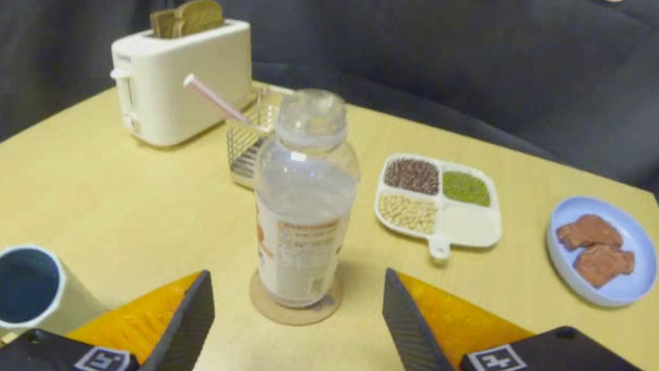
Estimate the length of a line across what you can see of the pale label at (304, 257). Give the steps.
Real span ≈ 5.2 cm
Edges: (259, 250), (336, 262)
Span in pixels = √((336 − 259)² + (262 − 250)²) = 78 px
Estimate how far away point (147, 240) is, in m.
0.322
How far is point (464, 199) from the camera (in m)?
0.372
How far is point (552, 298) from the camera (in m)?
0.257
